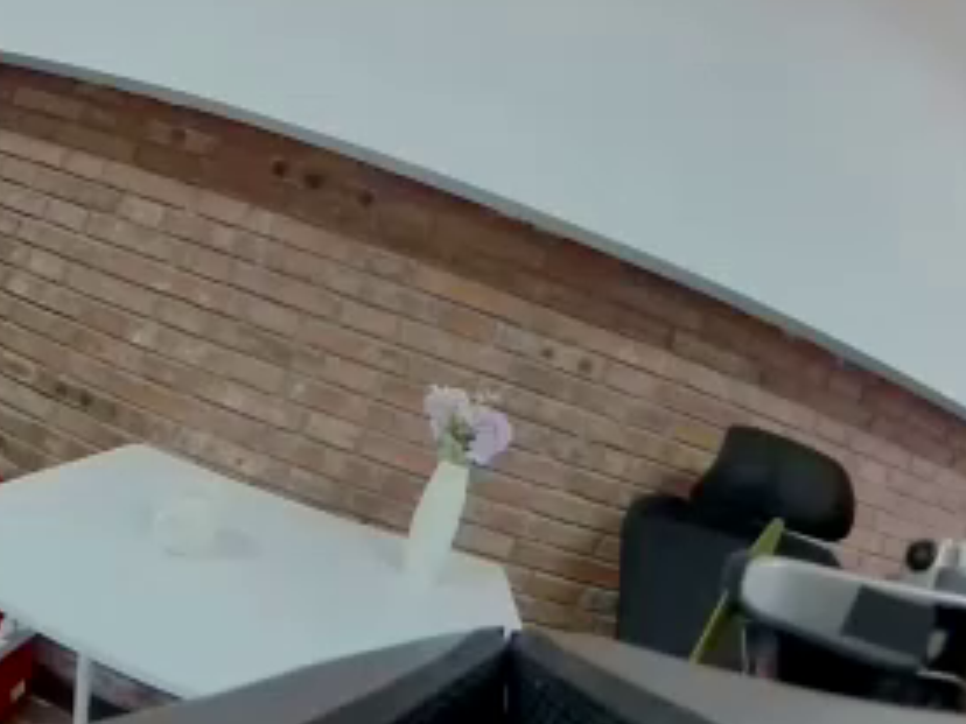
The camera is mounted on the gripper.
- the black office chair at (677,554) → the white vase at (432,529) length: 18 inches.
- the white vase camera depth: 34 inches.
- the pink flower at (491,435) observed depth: 32 inches.
